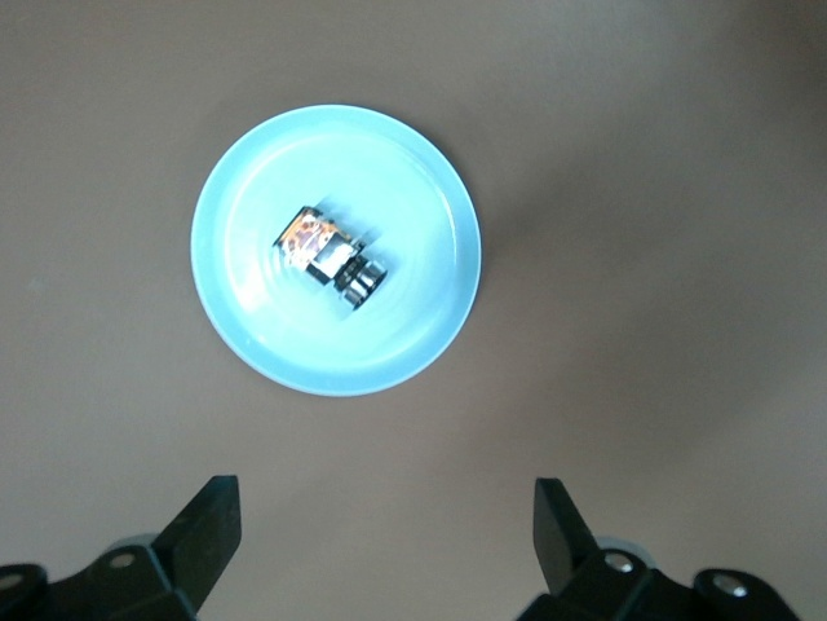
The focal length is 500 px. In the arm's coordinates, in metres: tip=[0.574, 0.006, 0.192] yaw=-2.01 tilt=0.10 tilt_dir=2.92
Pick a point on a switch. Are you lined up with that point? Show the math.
Switch: at (330, 251)
Spot straight below the gripper: (396, 357)
Gap right in the picture ≈ -0.039 m
Gap up in the picture ≈ 0.074 m
Picture right, in the arm's axes = (cos(yaw), sin(yaw)) = (cos(-2.01), sin(-2.01)) = (-0.425, -0.905)
Picture up, in the arm's axes = (-sin(yaw), cos(yaw)) = (0.905, -0.425)
Move = gap right × picture right + gap up × picture up = -0.039 × (-0.425, -0.905) + 0.074 × (0.905, -0.425) = (0.084, 0.004) m
Target = tip + move = (0.574, 0.006) + (0.084, 0.004) = (0.658, 0.010) m
Distance to move = √(0.084² + 0.004²) = 0.084 m
Lined up (within 0.02 m)? 0.084 ≥ 0.02, so no
